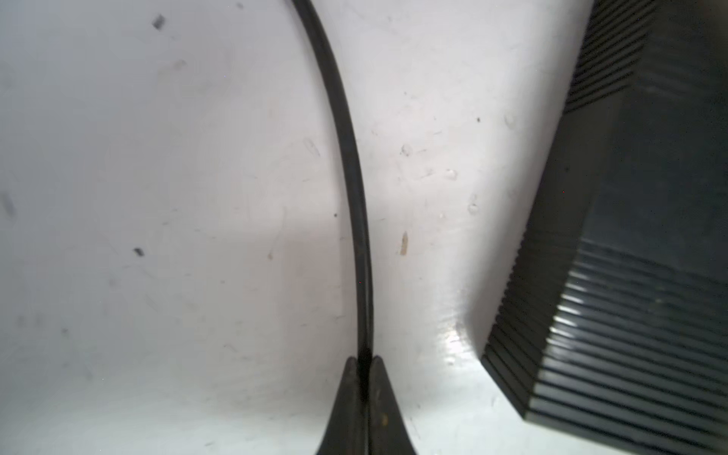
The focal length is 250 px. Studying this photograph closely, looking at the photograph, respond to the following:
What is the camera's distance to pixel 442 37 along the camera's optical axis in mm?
91

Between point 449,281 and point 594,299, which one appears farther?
point 449,281

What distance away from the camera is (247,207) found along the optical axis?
9.9 centimetres

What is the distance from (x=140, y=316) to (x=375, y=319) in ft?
0.313

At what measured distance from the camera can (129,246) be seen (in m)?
0.102

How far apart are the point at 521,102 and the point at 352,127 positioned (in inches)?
2.39

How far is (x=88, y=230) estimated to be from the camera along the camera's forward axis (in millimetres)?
102

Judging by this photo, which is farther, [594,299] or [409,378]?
[409,378]

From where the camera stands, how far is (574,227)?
0.071m

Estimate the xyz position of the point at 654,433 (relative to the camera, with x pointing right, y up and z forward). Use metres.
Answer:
(0.082, -0.056, 0.072)

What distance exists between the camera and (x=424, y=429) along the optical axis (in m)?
0.102

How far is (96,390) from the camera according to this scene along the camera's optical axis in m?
0.107

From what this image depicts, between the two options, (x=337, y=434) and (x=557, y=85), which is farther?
(x=557, y=85)

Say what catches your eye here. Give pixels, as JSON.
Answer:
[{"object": "black cable", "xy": [345, 158]}]

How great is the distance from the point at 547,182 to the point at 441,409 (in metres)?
0.089

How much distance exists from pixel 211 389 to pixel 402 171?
0.370 ft

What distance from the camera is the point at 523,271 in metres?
0.088

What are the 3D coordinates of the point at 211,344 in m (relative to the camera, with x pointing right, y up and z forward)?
(-0.061, -0.046, 0.103)
